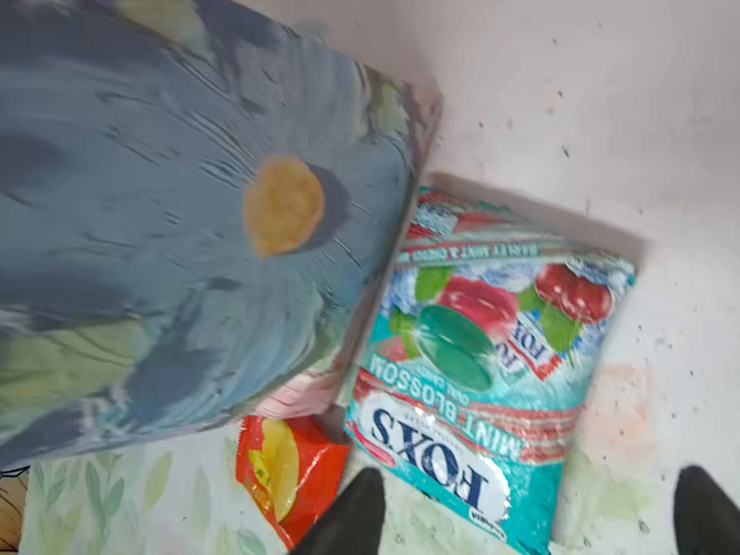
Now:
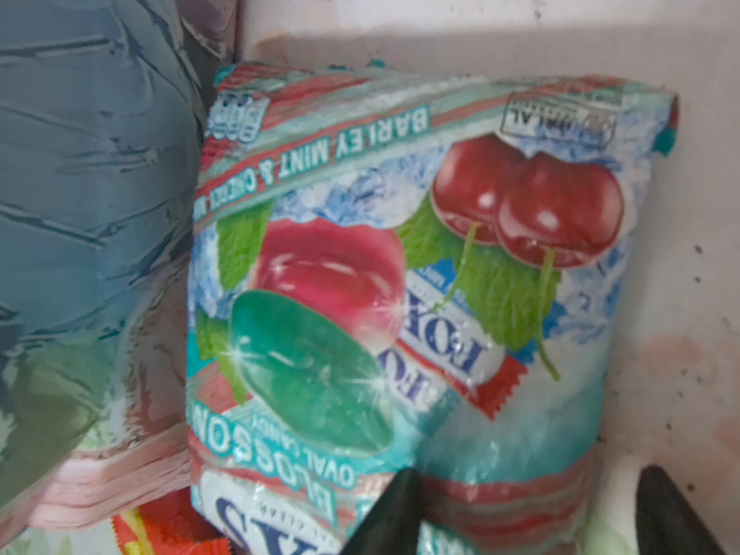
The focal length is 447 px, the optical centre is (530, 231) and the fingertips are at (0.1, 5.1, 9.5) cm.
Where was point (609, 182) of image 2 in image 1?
[607, 293]
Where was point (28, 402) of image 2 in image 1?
[322, 336]
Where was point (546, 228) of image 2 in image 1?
[580, 306]
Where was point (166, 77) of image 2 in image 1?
[399, 190]
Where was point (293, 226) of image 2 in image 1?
[465, 280]
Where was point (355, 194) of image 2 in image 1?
[499, 274]
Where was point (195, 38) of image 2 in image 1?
[409, 167]
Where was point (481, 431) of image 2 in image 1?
[536, 386]
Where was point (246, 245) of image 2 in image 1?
[436, 283]
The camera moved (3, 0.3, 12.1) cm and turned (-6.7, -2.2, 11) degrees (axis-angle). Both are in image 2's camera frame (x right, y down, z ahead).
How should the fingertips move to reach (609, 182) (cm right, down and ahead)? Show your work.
In image 1: (607, 293)
Lens distortion: small, but non-square pixels can throw off triangulation
Depth ≈ 7.9 cm
Right of the camera = (x − centre x) × depth ÷ focal length = (609 − 530) × 7.9 ÷ 447 = 1.4 cm
Down from the camera = (y − centre y) × depth ÷ focal length = (182 − 231) × 7.9 ÷ 447 = -0.9 cm
Offset = (right, down, depth) − fingertips = (1.4, -0.9, 7.9) − (0.1, 5.1, 9.5) = (1.3, -6.0, -1.6) cm
Between the fingers? no
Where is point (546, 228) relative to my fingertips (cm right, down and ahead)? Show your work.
In image 1: (580, 306)
Lens distortion: small, but non-square pixels can throw off triangulation
Depth ≈ 8.0 cm
Right of the camera = (x − centre x) × depth ÷ focal length = (546 − 530) × 8.0 ÷ 447 = 0.3 cm
Down from the camera = (y − centre y) × depth ÷ focal length = (228 − 231) × 8.0 ÷ 447 = -0.1 cm
Offset = (right, down, depth) − fingertips = (0.3, -0.1, 8.0) − (0.1, 5.1, 9.5) = (0.2, -5.2, -1.5) cm
Between the fingers? no
